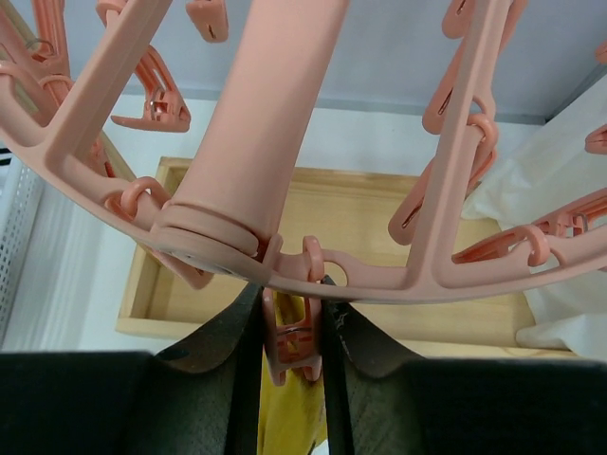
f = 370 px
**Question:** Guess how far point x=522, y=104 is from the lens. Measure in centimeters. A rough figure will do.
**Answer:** About 61 cm from the camera.

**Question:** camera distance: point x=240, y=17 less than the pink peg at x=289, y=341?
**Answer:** no

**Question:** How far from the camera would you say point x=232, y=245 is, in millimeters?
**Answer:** The depth is 85 mm.

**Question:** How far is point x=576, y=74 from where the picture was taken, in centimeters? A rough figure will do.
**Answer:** Roughly 55 cm from the viewpoint.

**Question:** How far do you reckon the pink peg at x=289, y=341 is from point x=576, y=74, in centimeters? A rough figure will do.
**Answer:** Roughly 66 cm in a straight line.

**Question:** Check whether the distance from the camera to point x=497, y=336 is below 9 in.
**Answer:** no

